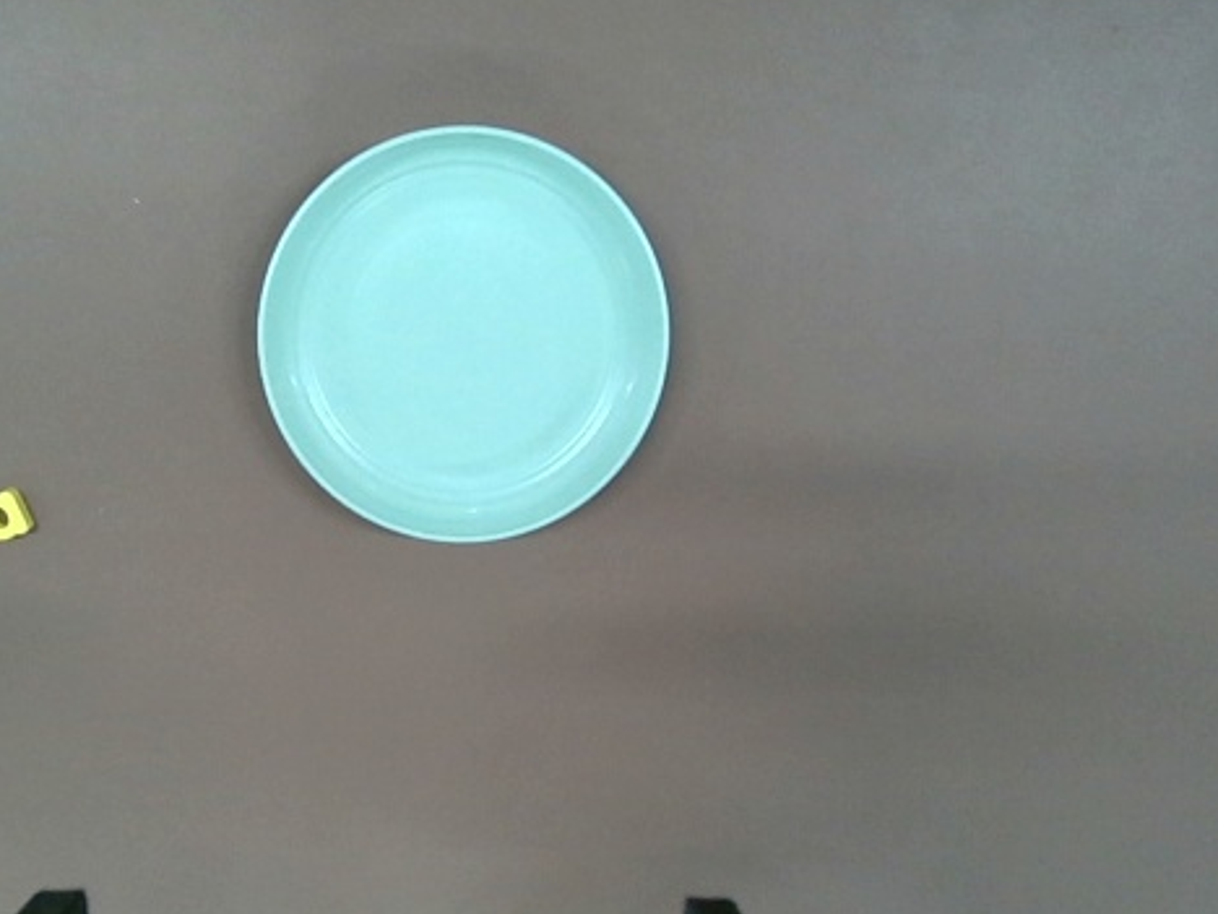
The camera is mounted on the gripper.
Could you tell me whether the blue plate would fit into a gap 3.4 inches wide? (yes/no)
no
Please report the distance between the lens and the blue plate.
The depth is 19.8 inches.
